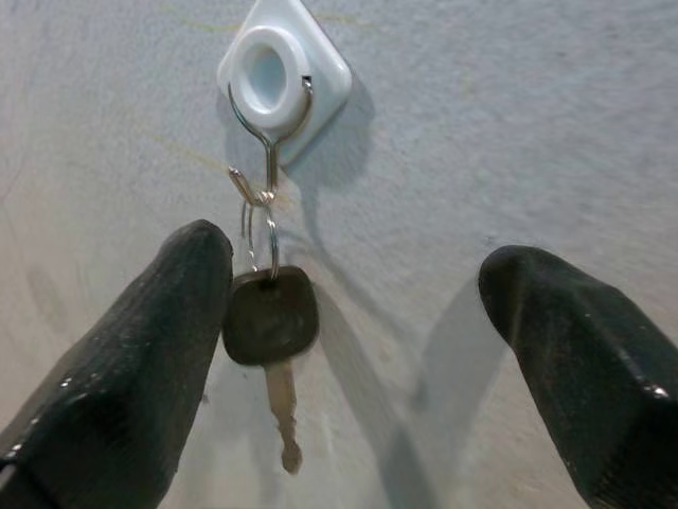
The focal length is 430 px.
In camera coordinates, the spot at (188, 116) has a depth of 6.6 inches.
The camera depth at the spot at (291, 33) is 5.0 inches.
Straight-line distance, the spot at (428, 144) to the spot at (354, 313): 2.3 inches.
The image puts the spot at (31, 31) at a depth of 8.4 inches.
The image puts the spot at (428, 144) at a depth of 4.5 inches.
From the lens, the spot at (354, 313) is about 5.6 inches away.
Measured point to point, the spot at (188, 116) and the spot at (31, 31) are 4.6 inches apart.
